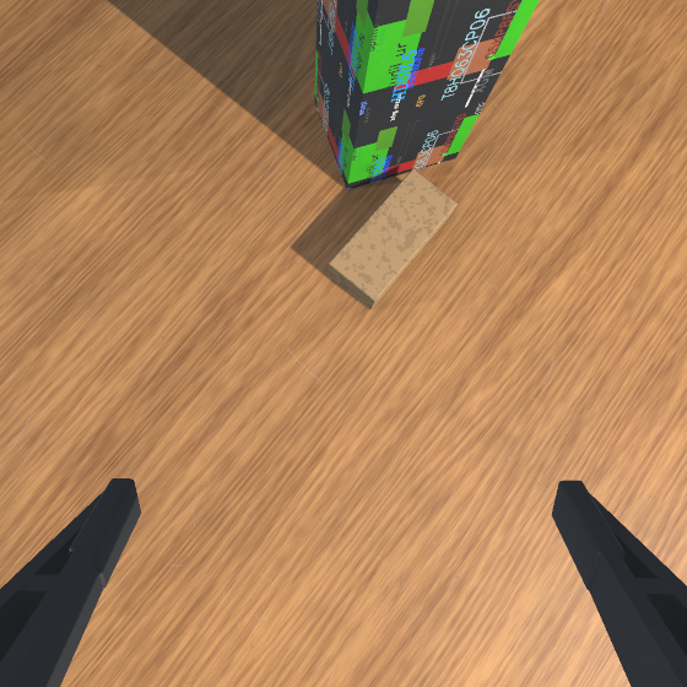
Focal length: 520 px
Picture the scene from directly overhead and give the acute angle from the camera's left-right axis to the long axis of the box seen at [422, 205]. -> 51 degrees
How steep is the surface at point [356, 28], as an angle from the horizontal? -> 90 degrees
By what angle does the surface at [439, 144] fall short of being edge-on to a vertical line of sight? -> 0 degrees
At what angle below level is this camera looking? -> 78 degrees
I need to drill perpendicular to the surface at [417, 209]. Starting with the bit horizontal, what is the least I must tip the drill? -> 90 degrees
